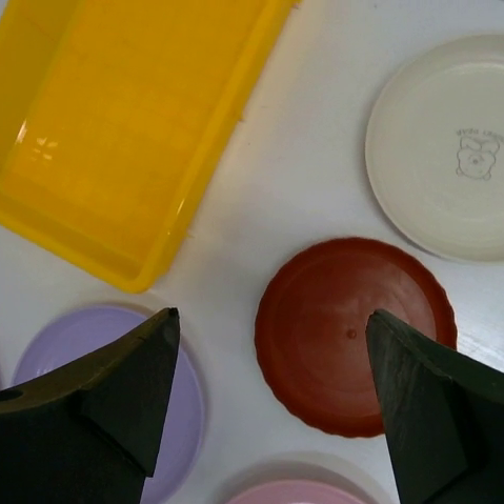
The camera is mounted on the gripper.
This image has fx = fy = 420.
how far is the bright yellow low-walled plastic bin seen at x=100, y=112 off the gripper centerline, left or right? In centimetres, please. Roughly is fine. left by 18
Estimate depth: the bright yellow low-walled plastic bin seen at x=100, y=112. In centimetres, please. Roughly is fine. 43
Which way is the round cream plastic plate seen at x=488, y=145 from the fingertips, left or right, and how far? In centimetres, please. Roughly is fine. right by 19
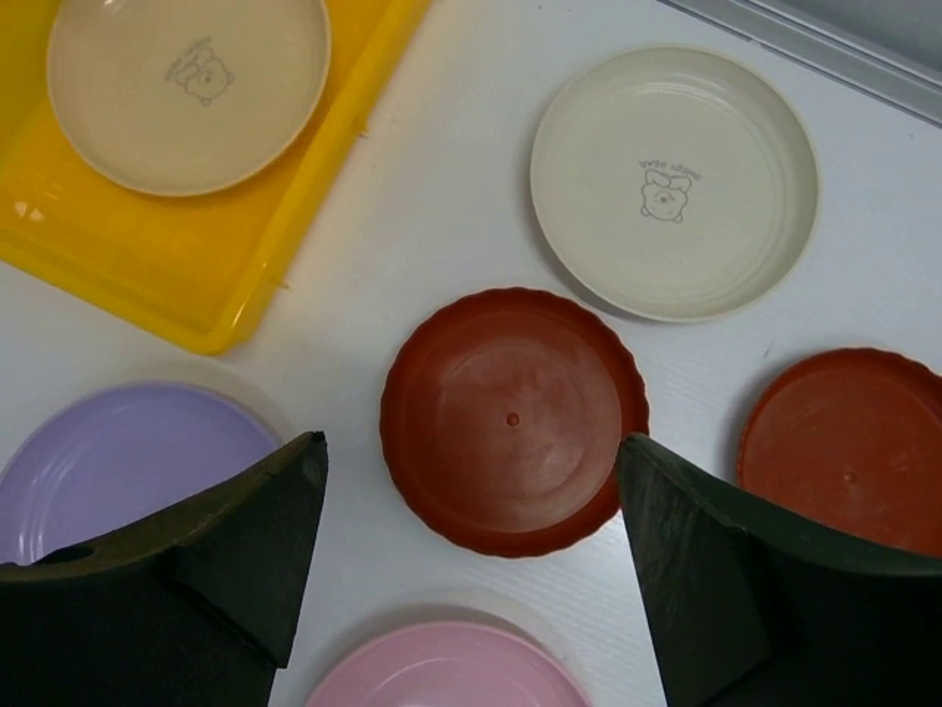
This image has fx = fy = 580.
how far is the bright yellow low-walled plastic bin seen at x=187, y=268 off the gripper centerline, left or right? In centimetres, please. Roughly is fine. left by 20
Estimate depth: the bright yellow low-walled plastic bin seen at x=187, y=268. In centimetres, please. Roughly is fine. 40
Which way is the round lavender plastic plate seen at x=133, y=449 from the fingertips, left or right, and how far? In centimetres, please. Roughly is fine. left by 22
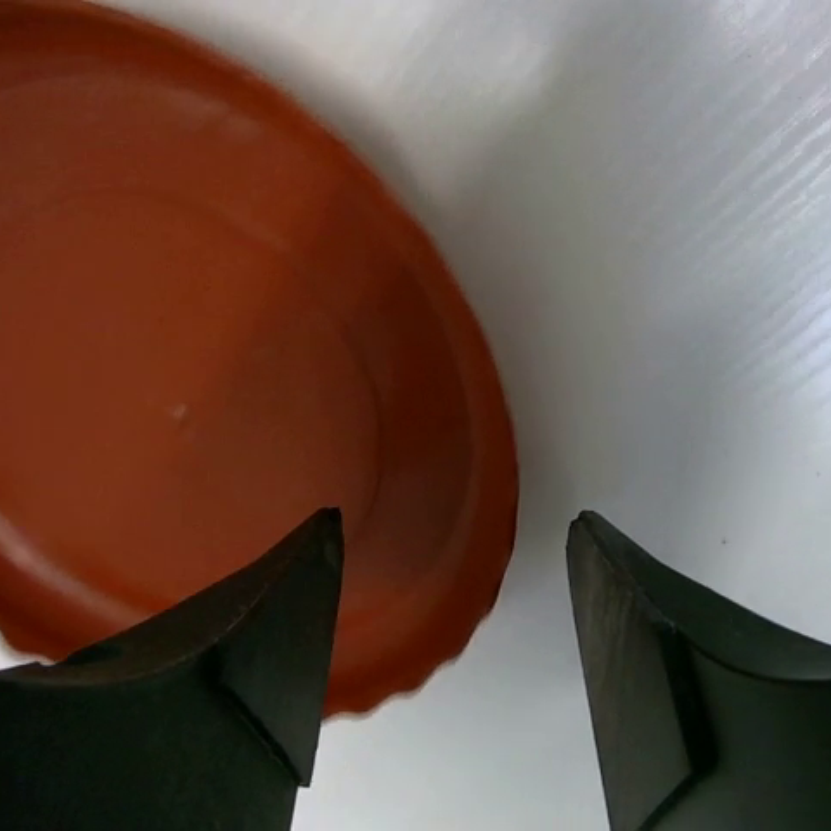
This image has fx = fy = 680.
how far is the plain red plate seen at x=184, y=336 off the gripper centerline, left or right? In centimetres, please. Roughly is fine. left by 6
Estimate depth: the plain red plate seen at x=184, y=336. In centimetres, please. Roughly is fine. 15
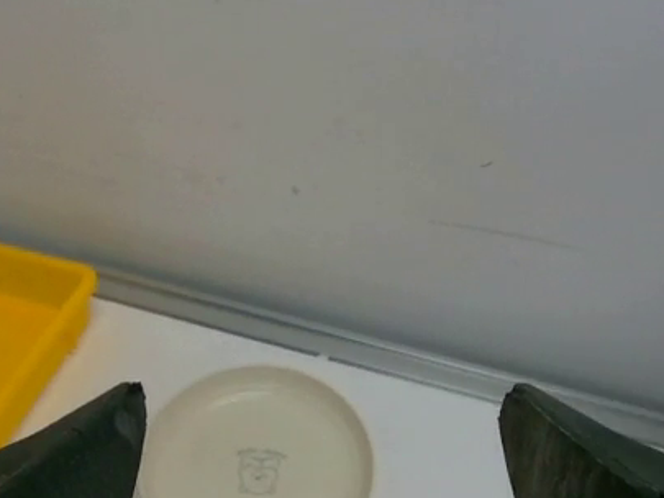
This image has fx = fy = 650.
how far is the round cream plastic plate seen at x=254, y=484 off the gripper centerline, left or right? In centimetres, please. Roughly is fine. left by 6
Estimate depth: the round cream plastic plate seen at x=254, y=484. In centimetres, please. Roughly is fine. 55
